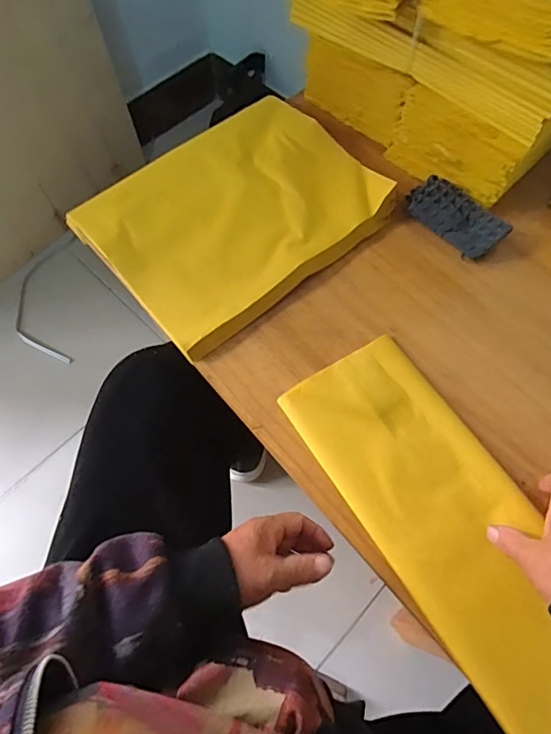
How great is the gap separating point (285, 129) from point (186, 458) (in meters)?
0.401

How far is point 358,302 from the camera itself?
49.6 centimetres

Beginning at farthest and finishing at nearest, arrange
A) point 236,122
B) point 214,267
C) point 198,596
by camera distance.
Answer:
point 236,122, point 214,267, point 198,596

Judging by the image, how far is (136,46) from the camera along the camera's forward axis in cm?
102.5

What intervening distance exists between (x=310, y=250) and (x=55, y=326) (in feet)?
2.482

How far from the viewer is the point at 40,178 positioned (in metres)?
1.005

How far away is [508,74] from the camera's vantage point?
0.435 m

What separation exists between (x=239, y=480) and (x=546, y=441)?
1.738 ft

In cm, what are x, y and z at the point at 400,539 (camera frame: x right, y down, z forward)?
(10.2, 14.0, 38.7)

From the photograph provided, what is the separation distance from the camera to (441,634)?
1.198 ft

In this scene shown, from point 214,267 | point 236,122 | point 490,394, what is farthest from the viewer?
point 236,122

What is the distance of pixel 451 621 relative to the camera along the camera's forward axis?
14.46 inches

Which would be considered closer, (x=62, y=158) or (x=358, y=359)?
(x=358, y=359)

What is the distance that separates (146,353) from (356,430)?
0.225 metres

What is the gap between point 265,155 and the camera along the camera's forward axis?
55.8cm

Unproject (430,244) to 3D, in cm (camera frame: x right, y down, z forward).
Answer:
(17.1, -13.5, 52.3)

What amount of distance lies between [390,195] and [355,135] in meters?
0.126

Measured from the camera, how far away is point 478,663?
357 millimetres

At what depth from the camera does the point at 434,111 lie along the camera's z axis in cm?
50.8

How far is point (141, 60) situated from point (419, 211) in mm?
862

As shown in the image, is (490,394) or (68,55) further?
(68,55)

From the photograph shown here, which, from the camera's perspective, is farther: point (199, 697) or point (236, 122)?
point (236, 122)

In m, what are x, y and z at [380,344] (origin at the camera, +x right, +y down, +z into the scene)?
(0.103, -0.022, 0.466)
